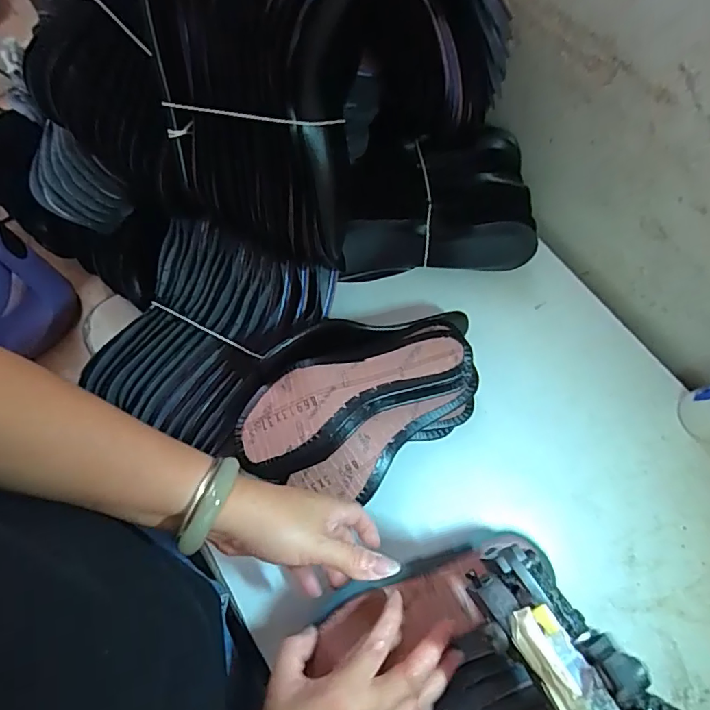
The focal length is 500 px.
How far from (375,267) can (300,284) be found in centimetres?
14.1

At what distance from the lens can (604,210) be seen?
1.758ft

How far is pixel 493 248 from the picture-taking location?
54.9 centimetres

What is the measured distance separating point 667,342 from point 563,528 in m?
0.24

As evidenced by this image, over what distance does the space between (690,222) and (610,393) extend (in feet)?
0.62

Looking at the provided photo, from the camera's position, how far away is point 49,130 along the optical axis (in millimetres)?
500

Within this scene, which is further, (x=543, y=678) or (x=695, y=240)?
(x=695, y=240)

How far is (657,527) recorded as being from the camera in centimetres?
49.7

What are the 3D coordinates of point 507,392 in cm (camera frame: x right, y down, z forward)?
(16.7, 4.1, 54.6)

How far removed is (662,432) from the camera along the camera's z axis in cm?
53.3

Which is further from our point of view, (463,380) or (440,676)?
(463,380)

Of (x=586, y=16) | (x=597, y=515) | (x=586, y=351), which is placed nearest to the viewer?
(x=586, y=16)

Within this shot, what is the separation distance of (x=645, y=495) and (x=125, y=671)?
1.588ft

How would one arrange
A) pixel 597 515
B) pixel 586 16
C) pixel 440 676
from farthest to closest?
pixel 597 515 > pixel 586 16 > pixel 440 676

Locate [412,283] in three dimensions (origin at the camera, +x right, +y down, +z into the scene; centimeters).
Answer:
(6.9, -8.5, 59.2)

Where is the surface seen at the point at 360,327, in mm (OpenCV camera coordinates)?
(5, -28, 497)

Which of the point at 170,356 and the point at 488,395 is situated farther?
the point at 488,395

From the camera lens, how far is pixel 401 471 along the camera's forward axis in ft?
1.69

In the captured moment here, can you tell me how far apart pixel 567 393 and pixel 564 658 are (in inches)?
11.91

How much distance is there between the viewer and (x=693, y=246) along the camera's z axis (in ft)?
1.55

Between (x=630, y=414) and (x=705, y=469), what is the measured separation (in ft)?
0.29

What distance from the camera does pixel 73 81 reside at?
0.41m

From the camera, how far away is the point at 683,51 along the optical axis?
15.29 inches
